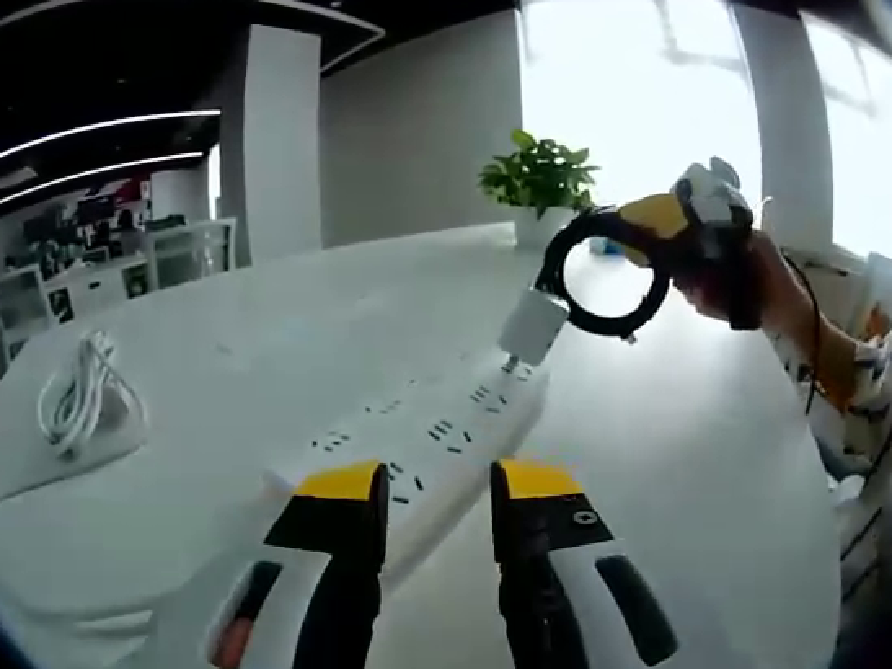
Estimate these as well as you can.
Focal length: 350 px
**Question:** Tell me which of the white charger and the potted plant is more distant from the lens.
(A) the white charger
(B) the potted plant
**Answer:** (B)

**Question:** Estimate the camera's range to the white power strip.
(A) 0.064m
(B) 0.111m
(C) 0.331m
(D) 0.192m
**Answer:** (D)

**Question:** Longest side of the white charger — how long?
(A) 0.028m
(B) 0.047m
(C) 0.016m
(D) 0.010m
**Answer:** (B)

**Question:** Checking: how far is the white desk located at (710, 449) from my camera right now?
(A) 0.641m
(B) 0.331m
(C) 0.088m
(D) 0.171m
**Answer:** (D)

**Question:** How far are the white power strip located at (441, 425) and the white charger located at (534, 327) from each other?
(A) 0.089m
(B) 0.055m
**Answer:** (A)

